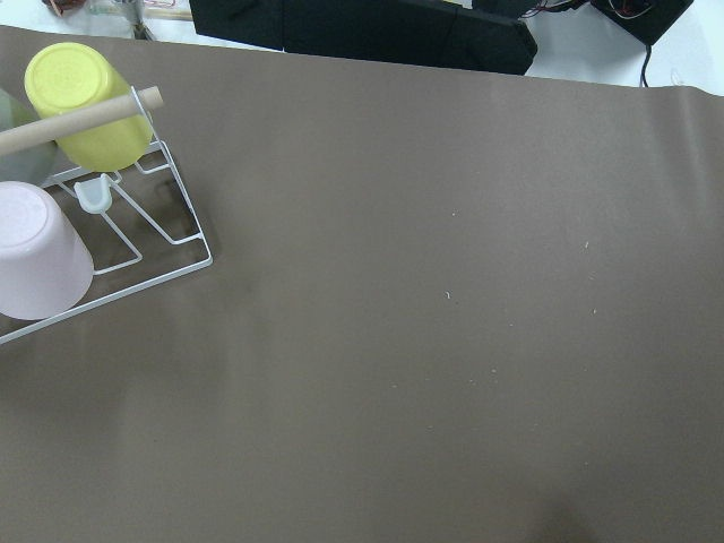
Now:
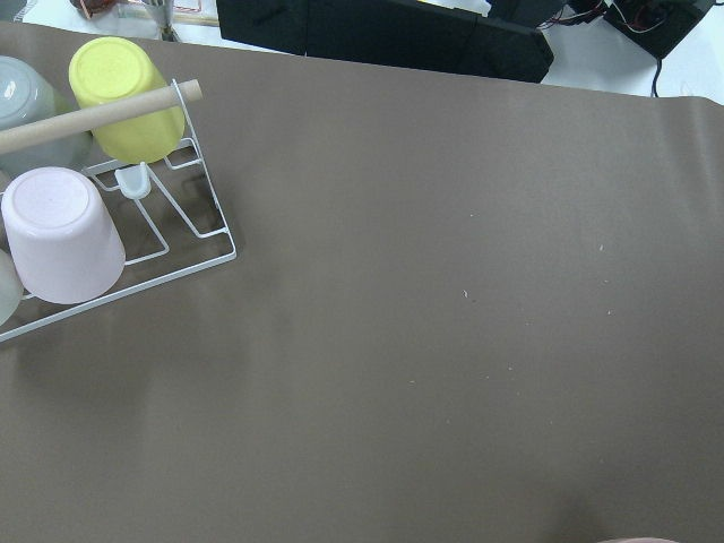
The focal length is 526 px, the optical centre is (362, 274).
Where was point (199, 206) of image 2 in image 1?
[173, 211]
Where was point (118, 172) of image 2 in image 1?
[78, 185]
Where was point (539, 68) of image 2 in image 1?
[522, 59]
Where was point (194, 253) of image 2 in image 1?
[167, 261]
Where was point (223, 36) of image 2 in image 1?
[198, 32]
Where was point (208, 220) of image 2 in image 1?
[183, 225]
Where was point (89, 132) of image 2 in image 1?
[53, 142]
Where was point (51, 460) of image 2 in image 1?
[26, 476]
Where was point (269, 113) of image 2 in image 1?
[244, 113]
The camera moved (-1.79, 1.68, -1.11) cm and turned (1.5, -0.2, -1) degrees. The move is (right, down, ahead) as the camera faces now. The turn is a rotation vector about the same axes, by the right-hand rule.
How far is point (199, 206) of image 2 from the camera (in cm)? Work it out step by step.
Same point in image 1: (173, 211)
Lens distortion: small
With the camera's turn undone = (173, 211) rotated by (-1.5, 0.2, 1) degrees = (177, 222)
Disparity in x = 177 - 199 = -22 px
Pixels from centre = 177 - 362 = -185 px
Depth = (focal length * move right - pixels from centre * move ahead) / disparity = (526 * (-1.79) - (-185) * (-1.11)) / (-22) = (-941.54 - 205.35) / (-22) = -1146.89 / (-22) = 52.1 cm
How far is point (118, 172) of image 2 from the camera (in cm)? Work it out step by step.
Same point in image 1: (78, 185)
Lens distortion: small
With the camera's turn undone = (78, 185) rotated by (-1.5, 0.2, 1) degrees = (83, 194)
Disparity in x = 83 - 118 = -35 px
Pixels from centre = 83 - 362 = -279 px
Depth = (focal length * move right - pixels from centre * move ahead) / disparity = (526 * (-1.79) - (-279) * (-1.11)) / (-35) = (-941.54 - 309.69) / (-35) = -1251.23 / (-35) = 35.7 cm
